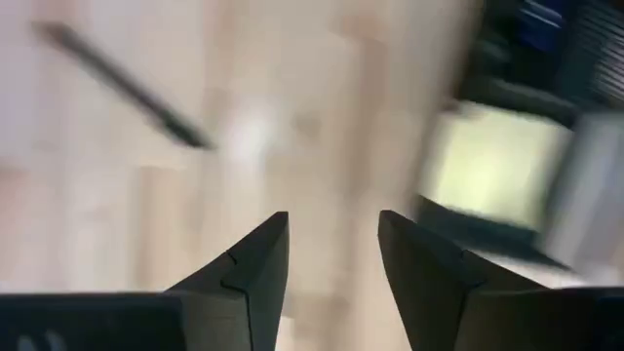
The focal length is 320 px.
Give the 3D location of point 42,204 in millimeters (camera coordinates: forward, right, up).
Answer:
(243, -208, -23)

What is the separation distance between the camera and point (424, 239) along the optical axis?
0.081m

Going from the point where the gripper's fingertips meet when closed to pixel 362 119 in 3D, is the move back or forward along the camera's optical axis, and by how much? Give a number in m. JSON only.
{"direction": "forward", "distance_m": 0.126}

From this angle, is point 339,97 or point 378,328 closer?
point 339,97

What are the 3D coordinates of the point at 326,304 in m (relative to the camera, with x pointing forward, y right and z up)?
(0.256, 0.013, -0.106)

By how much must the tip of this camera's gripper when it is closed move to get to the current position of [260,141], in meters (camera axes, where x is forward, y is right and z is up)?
(0.128, -0.047, 0.043)

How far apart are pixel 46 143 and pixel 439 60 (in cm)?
30.0

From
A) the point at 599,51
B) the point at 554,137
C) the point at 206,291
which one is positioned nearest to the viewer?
the point at 206,291

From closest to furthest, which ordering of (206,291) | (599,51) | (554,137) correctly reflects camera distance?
(206,291) < (599,51) < (554,137)

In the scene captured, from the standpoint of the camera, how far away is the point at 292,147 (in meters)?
0.238

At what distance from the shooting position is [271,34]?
22.6 cm

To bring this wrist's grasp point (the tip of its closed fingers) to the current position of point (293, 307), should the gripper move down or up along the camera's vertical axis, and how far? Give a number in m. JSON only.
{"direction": "down", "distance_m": 0.090}

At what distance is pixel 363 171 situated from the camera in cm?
24.1

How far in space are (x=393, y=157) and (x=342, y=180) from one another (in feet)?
0.138

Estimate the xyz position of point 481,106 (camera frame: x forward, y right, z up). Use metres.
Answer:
(0.234, 0.127, 0.050)

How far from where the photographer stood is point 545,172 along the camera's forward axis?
0.786 ft

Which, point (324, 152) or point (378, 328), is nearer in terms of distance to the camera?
point (324, 152)

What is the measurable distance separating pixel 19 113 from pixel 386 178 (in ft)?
0.917

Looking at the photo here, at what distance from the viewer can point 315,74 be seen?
0.230 meters

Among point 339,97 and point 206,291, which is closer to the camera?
point 206,291

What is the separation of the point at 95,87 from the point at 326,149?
17.7 cm

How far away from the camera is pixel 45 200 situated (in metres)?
0.242

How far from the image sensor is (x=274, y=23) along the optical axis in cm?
22.5

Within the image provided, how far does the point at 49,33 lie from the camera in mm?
225

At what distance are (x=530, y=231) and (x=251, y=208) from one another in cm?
22.0

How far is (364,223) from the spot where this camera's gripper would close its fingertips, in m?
0.142

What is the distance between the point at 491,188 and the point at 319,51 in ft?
0.548
